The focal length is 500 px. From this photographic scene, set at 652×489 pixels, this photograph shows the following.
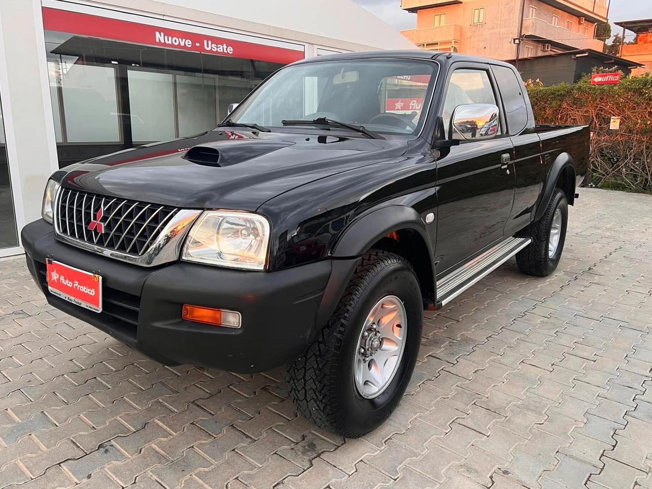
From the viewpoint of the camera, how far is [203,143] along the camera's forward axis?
2.87m

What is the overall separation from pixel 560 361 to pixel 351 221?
6.65 feet

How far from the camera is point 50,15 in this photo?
5.21 m

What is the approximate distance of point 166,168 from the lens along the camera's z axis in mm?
2294

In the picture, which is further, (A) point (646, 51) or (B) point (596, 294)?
(A) point (646, 51)

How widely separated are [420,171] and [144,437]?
1.89 meters

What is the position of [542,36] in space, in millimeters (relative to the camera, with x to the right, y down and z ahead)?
(18064, -17374, 42016)

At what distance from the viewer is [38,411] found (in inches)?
101

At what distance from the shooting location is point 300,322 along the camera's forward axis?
6.32 feet

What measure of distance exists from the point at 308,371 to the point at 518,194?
2.54 meters

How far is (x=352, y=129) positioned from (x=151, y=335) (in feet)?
5.42

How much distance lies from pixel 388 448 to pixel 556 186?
358 centimetres

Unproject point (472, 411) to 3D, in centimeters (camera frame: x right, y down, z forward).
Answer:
(78, 89, 268)

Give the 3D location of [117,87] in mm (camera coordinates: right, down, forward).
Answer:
(-2672, -2008, 6441)

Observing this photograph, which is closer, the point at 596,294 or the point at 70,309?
the point at 70,309

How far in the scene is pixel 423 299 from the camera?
9.23ft

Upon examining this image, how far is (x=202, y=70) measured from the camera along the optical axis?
6.95 metres

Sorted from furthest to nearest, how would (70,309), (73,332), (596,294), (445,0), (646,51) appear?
(445,0) → (646,51) → (596,294) → (73,332) → (70,309)

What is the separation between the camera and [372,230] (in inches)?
86.0

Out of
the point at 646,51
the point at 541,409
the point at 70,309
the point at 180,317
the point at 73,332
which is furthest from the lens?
the point at 646,51

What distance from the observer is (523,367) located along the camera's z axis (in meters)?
3.20

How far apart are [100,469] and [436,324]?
2.48 meters
